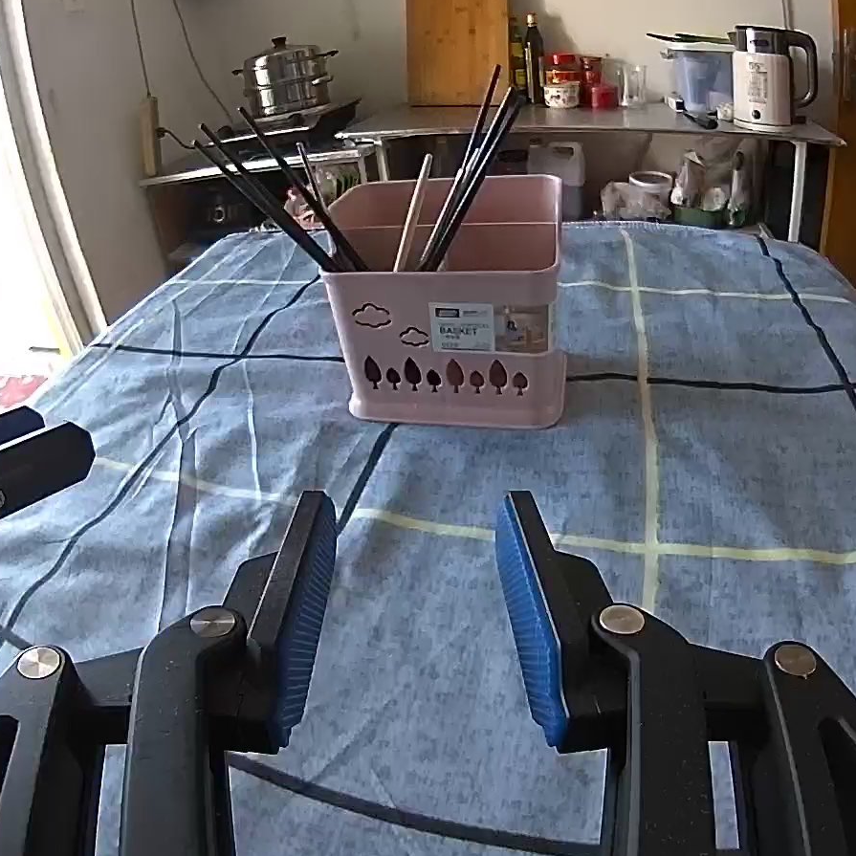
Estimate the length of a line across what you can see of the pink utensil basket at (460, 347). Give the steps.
True size ≈ 13.8 cm
Edge pixels: (332, 307), (556, 300)
Size in pixels = √((556 − 332)² + (307 − 300)²) = 224 px
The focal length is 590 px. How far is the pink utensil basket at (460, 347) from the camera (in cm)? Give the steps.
Depth = focal length × true size / size in pixels = 590 × 13.8 / 224 = 36.3 cm
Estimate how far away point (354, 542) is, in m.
0.31
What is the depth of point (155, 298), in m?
0.65
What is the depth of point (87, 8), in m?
1.21
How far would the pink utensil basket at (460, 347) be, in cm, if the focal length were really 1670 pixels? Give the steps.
Depth = focal length × true size / size in pixels = 1670 × 13.8 / 224 = 102.9 cm
